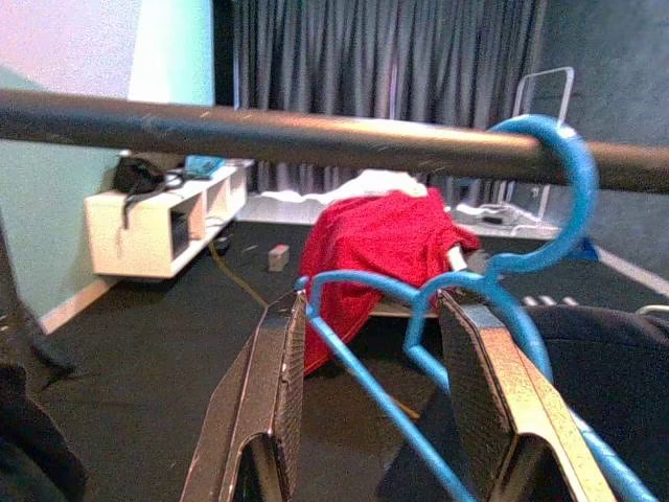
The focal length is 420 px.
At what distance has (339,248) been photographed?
1.392m

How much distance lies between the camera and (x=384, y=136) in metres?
0.145

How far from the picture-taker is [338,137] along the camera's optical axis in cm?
14.5

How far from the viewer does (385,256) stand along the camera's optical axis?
1.358 m

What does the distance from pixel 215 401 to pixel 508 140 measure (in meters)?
0.126

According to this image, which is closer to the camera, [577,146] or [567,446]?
[567,446]

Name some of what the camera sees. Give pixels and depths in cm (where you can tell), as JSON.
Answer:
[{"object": "blue hanger", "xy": [584, 183]}, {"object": "rail", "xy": [262, 130], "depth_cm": 14.3}]

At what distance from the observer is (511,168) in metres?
0.146

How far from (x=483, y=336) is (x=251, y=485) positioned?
4.9 centimetres

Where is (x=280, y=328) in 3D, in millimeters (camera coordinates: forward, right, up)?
(86, -11, -17)

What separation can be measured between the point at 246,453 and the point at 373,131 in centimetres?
11.1

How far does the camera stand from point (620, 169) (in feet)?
0.477

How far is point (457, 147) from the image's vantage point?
0.472ft

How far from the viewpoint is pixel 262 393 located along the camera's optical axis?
0.071 meters

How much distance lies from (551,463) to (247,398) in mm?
49

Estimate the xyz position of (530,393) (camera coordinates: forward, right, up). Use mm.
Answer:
(70, 33, -25)

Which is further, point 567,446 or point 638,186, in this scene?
point 638,186
